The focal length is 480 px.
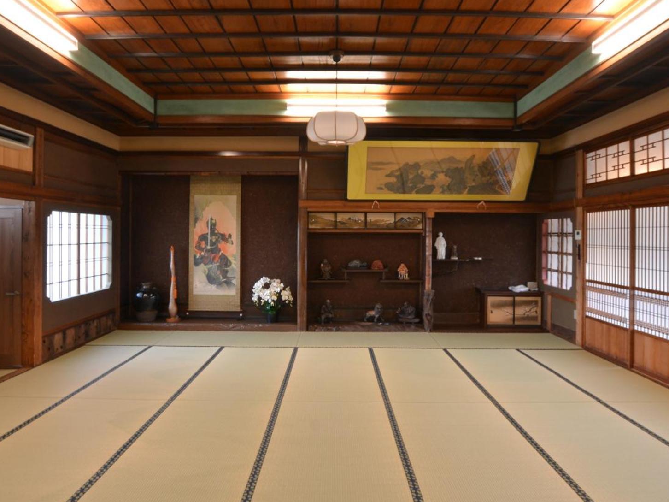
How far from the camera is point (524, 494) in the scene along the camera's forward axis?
2680 mm

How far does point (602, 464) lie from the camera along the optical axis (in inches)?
120

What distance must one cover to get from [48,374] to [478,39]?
5.41 metres

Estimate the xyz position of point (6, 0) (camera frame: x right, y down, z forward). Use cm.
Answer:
(-237, -181, 338)

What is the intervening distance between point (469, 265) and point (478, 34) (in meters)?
4.15

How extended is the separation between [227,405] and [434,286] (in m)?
4.57

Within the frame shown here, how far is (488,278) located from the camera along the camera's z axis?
7.78m

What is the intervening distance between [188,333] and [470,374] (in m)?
4.06

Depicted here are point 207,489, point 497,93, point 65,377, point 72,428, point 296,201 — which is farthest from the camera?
point 296,201

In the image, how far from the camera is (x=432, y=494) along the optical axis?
267 centimetres

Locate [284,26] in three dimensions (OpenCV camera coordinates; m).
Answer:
(-0.45, -2.04, 4.26)

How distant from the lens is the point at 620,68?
14.1 feet

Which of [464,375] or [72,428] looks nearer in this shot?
[72,428]

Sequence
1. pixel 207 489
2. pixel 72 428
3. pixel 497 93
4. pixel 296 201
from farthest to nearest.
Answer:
1. pixel 296 201
2. pixel 497 93
3. pixel 72 428
4. pixel 207 489

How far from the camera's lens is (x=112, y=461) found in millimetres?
3036

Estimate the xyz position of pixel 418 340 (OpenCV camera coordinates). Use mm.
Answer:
(1166, 1239, 6735)

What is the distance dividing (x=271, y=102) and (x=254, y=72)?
3.45 feet

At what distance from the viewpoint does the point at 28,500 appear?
8.50 ft

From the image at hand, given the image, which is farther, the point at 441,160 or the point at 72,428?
the point at 441,160

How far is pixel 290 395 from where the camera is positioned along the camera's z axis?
4.31 meters

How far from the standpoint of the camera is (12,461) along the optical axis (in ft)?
9.90

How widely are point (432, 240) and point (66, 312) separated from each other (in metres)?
5.18
